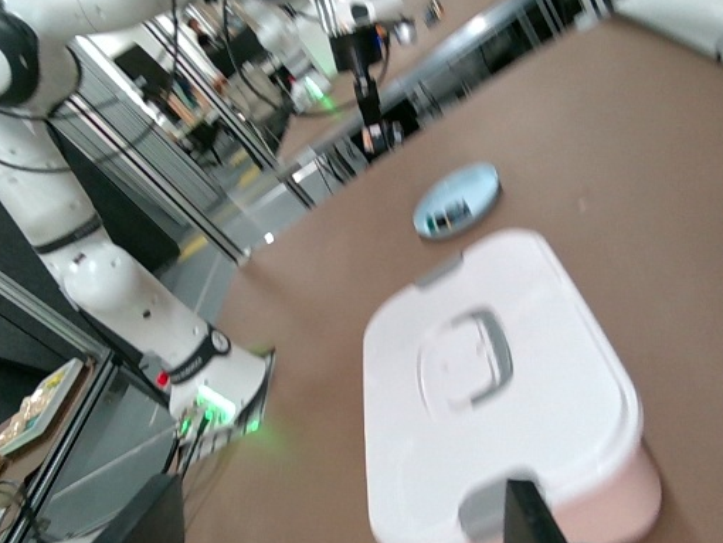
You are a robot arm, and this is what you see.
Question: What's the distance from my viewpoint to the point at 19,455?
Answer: 65.0 in

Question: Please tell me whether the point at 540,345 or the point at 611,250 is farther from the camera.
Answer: the point at 611,250

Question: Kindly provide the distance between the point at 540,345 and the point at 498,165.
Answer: 26.7 in

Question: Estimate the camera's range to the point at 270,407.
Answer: 38.3 in

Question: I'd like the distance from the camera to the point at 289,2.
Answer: 31.4 in

